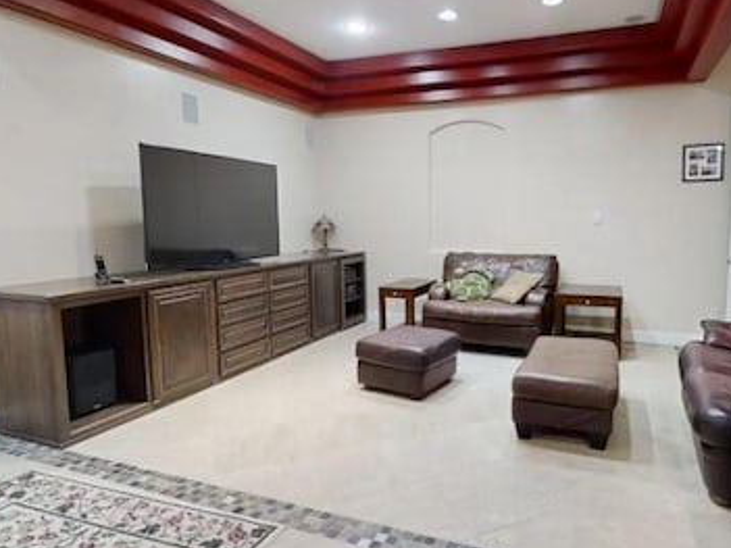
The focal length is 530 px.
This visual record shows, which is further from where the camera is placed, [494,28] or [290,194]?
[290,194]

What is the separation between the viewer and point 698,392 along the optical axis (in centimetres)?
236

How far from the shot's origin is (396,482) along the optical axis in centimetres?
263

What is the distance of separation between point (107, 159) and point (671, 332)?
515 centimetres

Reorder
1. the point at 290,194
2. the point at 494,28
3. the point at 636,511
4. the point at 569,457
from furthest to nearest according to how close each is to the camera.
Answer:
the point at 290,194 > the point at 494,28 > the point at 569,457 > the point at 636,511

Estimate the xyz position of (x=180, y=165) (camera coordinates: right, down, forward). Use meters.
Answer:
(-1.33, -0.81, 4.16)

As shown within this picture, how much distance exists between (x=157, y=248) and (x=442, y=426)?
237 cm

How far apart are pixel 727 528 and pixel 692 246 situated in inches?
135

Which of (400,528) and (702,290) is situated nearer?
(400,528)

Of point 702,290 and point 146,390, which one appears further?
point 702,290

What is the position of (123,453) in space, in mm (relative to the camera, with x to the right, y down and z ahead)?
(-1282, 974, 3158)

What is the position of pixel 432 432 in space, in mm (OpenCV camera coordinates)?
(423, 945, 3165)

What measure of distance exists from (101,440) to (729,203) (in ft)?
17.4

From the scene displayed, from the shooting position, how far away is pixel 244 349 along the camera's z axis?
14.9ft

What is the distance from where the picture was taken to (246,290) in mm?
4552

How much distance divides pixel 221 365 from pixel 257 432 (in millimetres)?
1103

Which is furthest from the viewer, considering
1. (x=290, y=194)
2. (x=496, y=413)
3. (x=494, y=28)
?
(x=290, y=194)

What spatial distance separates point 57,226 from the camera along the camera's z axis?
3.86 m

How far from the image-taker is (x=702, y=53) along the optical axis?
144 inches

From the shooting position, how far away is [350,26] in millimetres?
4736

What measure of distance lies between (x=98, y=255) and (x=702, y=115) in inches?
206

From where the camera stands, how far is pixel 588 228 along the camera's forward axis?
5.17 m

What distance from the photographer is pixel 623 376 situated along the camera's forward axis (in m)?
4.01
